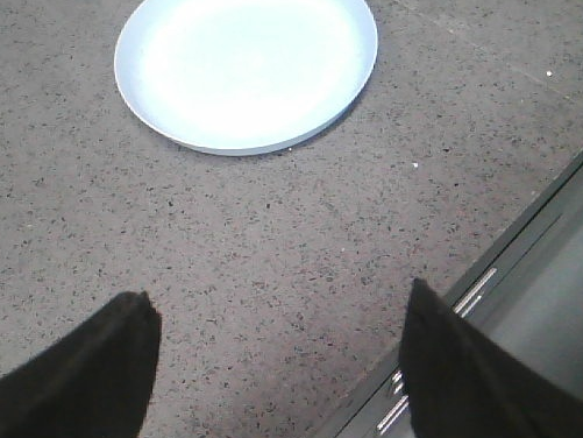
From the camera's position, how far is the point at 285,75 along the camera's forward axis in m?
0.400

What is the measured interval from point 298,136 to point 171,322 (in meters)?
0.136

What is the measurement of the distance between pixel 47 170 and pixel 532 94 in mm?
324

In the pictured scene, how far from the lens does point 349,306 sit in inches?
12.40

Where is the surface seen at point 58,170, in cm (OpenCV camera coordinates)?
(-15.4, -3.2, 37.6)

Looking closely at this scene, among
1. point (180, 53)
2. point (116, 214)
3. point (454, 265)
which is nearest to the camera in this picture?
point (454, 265)

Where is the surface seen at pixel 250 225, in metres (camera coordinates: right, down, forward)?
(-0.025, 0.004, 0.345)

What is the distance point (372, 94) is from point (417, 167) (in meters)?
0.065

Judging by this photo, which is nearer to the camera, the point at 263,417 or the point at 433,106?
the point at 263,417

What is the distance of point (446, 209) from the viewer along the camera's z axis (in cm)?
34.1

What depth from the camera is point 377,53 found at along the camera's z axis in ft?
1.339

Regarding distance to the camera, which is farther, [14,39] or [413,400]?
[14,39]

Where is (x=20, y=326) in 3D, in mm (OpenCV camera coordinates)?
(-153, 61, 323)

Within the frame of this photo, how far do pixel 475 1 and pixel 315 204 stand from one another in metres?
0.209

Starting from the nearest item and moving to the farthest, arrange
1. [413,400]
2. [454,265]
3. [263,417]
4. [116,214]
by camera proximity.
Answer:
1. [413,400]
2. [263,417]
3. [454,265]
4. [116,214]

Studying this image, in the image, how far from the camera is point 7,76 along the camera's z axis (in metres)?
0.424

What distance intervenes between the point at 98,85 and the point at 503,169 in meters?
0.284

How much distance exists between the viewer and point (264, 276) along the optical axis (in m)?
0.327

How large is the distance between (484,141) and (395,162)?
0.058 metres

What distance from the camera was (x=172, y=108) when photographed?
389 millimetres

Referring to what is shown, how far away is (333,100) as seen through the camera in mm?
380

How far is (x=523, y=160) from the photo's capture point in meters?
0.354

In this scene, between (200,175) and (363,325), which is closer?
(363,325)
